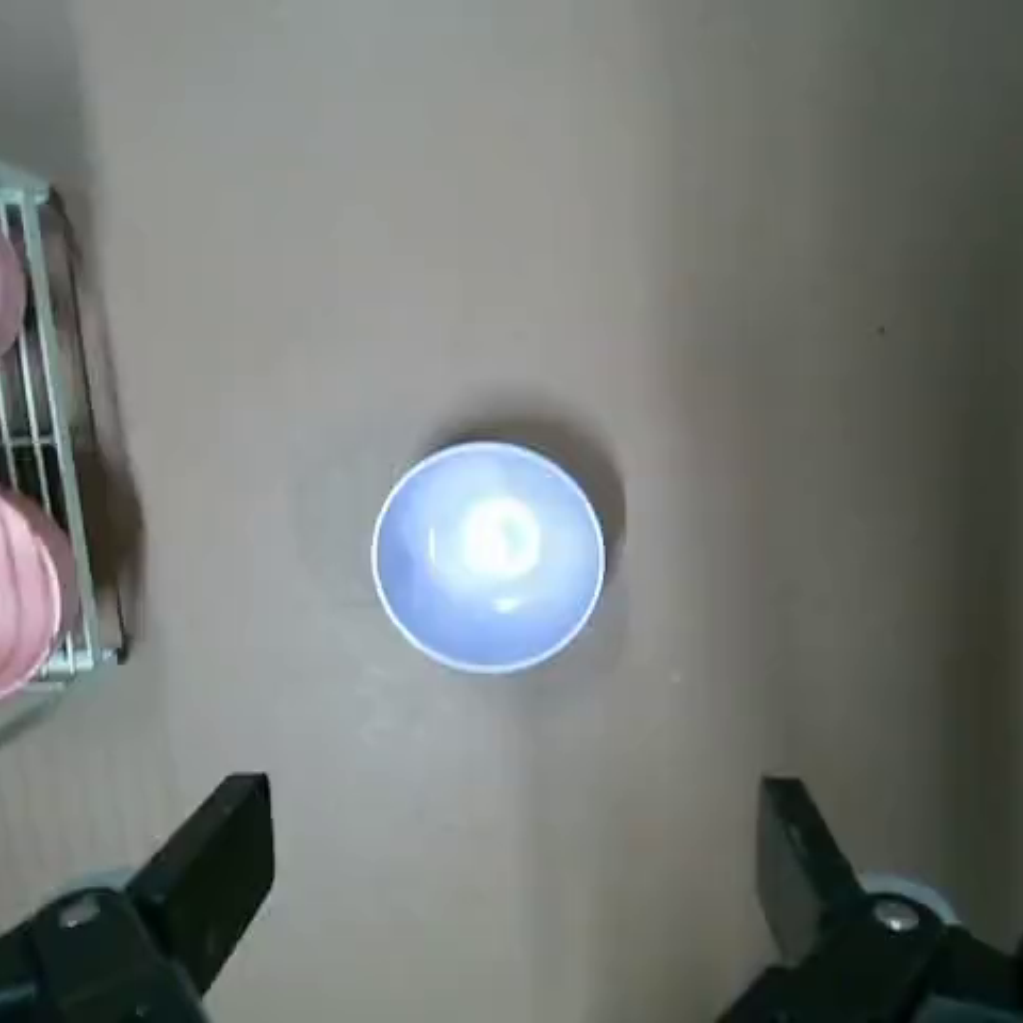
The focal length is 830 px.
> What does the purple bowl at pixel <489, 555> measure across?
Around 5.5 in.
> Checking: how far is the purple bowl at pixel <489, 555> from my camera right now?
Around 20.6 in.
